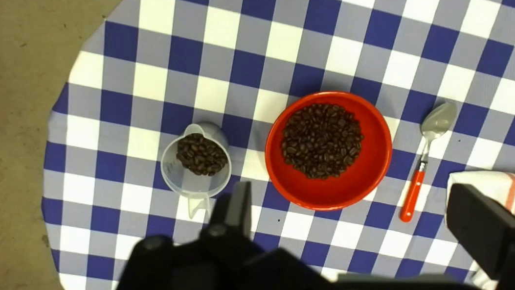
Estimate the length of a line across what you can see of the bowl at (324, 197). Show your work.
Physical span ≈ 16.1 cm
Edge pixels: (264, 156), (391, 145)
Span in the image = √((391 − 264)² + (156 − 145)²) = 127 px
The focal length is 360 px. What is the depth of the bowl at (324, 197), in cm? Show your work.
Depth = focal length × physical span / span in the image = 360 × 16.1 / 127 = 45.6 cm
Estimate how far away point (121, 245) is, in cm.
54.8
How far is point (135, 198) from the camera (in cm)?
52.4
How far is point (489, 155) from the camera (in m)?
0.529
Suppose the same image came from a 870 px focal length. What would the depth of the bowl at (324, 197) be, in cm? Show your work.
Depth = focal length × physical span / span in the image = 870 × 16.1 / 127 = 110.3 cm
